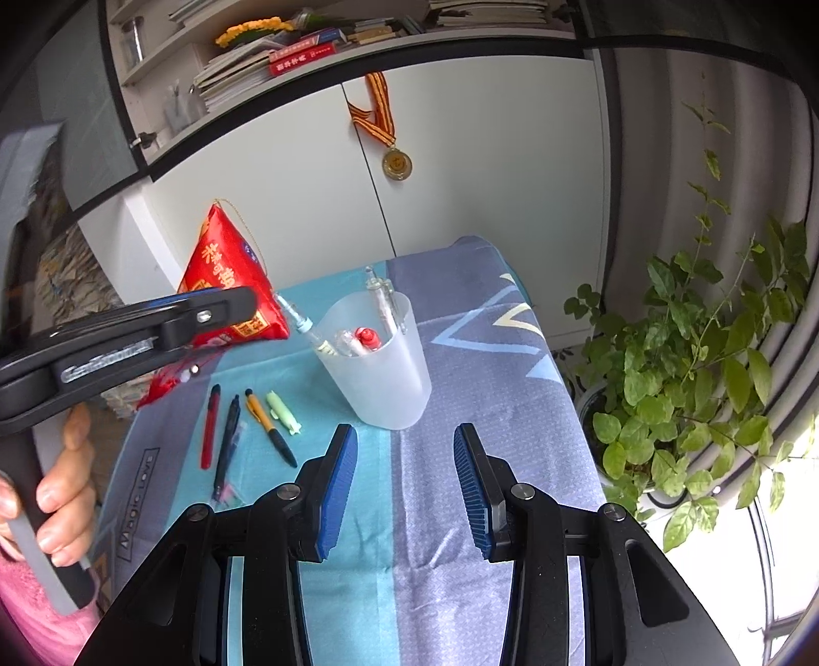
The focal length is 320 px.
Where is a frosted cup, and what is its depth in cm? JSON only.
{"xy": [385, 384], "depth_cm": 21.6}
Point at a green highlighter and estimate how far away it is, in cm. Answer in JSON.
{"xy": [280, 412], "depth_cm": 28.9}
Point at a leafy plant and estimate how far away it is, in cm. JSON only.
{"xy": [661, 403], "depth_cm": 29.5}
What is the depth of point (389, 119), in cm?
46.3
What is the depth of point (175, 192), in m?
0.509
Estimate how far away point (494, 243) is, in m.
0.662
